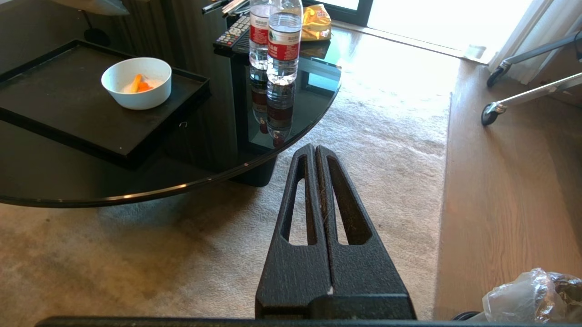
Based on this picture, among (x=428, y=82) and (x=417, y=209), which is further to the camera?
(x=428, y=82)

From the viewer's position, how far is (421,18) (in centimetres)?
180.0

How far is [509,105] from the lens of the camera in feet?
3.897

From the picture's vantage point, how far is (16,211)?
0.860 metres

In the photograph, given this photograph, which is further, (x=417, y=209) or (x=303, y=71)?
(x=417, y=209)

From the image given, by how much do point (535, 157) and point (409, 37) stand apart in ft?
3.327

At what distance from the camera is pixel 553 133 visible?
131.3cm

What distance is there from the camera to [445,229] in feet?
3.086

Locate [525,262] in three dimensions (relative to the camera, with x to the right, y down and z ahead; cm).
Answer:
(71.2, 29.3, 88.7)

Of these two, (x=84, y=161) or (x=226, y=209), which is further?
(x=226, y=209)

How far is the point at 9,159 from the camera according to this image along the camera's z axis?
0.454 meters

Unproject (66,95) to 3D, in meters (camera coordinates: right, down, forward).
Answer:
(-0.437, -0.139, 0.558)

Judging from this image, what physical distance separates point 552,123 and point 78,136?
5.958 ft

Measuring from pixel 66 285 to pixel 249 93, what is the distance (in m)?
0.678

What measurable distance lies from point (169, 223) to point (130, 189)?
47.3cm

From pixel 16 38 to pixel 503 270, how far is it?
4.688ft

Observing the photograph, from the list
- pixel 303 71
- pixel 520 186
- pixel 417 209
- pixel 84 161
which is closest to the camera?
pixel 84 161

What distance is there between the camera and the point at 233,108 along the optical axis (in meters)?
0.577

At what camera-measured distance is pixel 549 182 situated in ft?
3.662

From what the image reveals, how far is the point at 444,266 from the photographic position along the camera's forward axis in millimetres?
853

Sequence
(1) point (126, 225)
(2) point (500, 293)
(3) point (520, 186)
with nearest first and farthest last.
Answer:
(2) point (500, 293)
(1) point (126, 225)
(3) point (520, 186)

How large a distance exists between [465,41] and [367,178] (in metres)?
1.264

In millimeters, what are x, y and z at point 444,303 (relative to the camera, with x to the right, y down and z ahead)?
(410, 368, 784)
